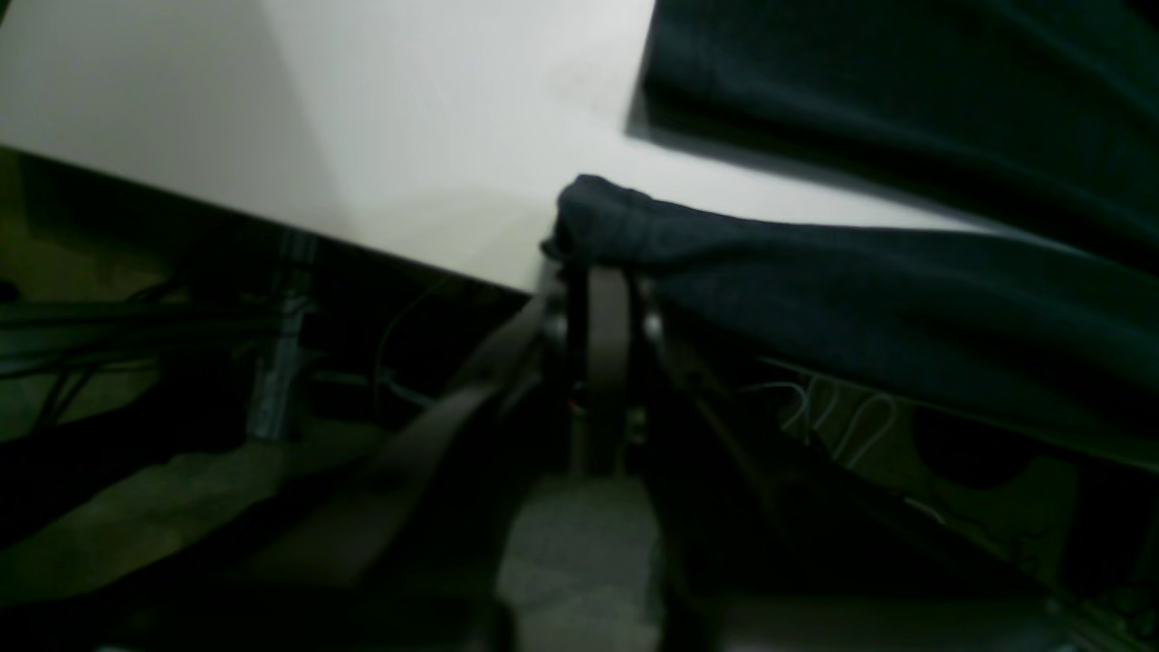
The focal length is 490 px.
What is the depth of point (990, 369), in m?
0.164
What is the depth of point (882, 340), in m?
0.163
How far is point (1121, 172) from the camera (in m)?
0.166
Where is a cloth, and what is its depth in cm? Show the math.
Location: (905, 290)
Endpoints: (847, 379), (887, 230)
Size in pixels = √((887 − 847)² + (379 − 230)²) = 154 px
Physical size ≈ 5.1 cm
Depth = focal length × physical size ÷ size in pixels = 490 × 5.1 ÷ 154 = 16.2 cm
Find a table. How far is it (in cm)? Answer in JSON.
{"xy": [407, 118], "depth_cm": 17.3}
